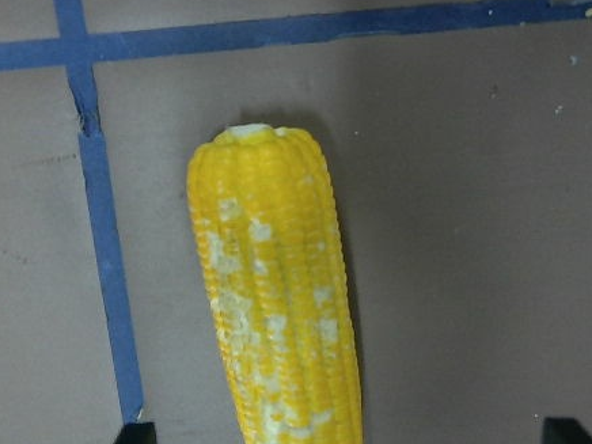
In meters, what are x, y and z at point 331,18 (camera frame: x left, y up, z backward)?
(-0.012, 0.071, -0.217)

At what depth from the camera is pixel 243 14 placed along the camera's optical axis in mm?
215

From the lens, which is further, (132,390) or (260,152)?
(132,390)

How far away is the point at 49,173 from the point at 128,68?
0.155 feet

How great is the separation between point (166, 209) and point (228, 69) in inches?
2.18

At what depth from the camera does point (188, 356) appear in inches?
9.63

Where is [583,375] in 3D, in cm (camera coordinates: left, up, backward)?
(-11.6, -6.2, -25.6)

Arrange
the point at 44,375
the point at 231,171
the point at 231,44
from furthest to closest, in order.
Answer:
the point at 44,375
the point at 231,44
the point at 231,171

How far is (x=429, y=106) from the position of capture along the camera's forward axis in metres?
0.227

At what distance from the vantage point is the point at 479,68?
22.4 cm

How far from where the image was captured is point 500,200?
9.32 inches

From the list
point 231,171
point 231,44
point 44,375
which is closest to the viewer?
point 231,171

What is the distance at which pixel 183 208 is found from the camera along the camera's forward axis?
0.230 metres

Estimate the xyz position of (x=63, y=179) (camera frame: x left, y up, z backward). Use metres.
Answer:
(0.083, 0.015, -0.225)

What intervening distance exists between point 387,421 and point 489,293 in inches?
2.60

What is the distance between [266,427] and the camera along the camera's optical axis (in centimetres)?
20.5

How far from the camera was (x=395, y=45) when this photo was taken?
0.724 ft

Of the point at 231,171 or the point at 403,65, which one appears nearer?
the point at 231,171

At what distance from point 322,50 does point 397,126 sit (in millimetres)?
38

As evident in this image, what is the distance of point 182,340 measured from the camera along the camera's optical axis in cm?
24.3

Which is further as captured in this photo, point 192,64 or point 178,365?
point 178,365

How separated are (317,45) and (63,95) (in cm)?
9.0

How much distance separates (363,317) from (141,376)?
8.9 centimetres
